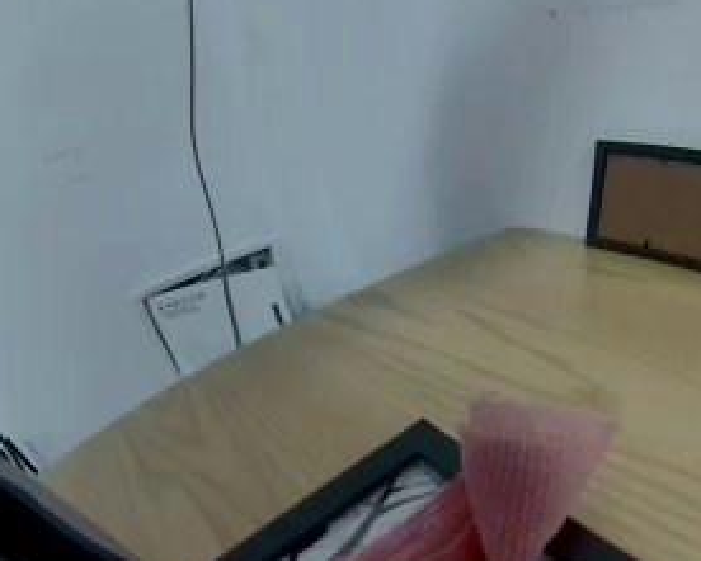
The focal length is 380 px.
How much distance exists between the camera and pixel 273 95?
91.7 centimetres

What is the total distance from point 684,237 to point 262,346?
38.1cm

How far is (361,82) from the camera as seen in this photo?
2.135 feet

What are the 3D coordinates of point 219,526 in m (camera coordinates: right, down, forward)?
(-0.066, 0.104, 0.158)

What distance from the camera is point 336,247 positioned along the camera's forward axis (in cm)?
89.9

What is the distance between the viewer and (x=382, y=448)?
15.8 centimetres

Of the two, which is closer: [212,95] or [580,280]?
[580,280]

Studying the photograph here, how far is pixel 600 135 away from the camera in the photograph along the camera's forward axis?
13.25 inches

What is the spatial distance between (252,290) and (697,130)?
0.770 meters

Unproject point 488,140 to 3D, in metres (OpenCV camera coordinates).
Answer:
(0.160, -0.181, 0.466)

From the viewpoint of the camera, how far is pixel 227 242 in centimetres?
91.5

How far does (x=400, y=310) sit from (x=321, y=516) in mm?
195

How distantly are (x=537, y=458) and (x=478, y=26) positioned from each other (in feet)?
1.661

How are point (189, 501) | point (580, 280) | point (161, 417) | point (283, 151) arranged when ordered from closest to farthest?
point (189, 501) → point (161, 417) → point (580, 280) → point (283, 151)

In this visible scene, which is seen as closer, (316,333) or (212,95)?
(316,333)

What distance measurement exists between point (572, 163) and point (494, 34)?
18.5 cm

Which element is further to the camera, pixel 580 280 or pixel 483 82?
pixel 483 82

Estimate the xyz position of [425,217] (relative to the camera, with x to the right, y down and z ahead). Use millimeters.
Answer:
(112, -101, 610)

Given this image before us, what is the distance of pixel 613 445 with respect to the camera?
128mm

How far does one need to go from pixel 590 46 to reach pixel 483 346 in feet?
1.082

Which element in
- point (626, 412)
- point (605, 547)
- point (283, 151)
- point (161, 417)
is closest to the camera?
point (605, 547)

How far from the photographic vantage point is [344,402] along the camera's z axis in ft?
0.711

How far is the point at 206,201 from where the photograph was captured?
2.903 feet
